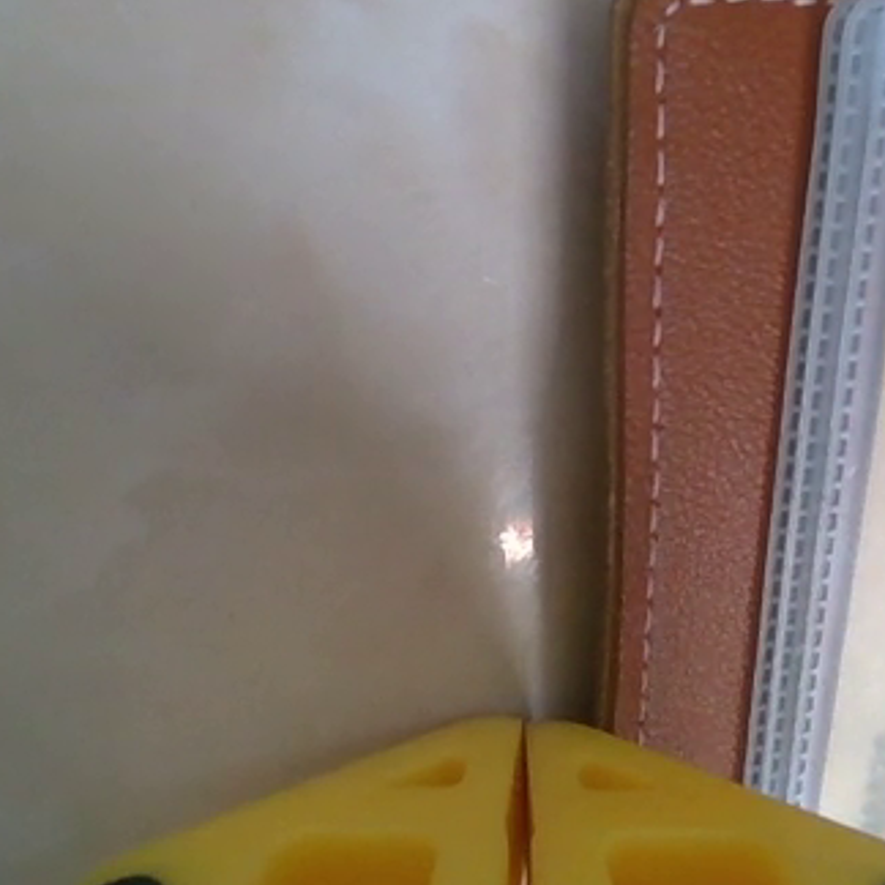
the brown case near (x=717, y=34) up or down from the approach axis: up
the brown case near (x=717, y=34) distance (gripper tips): 63 millimeters
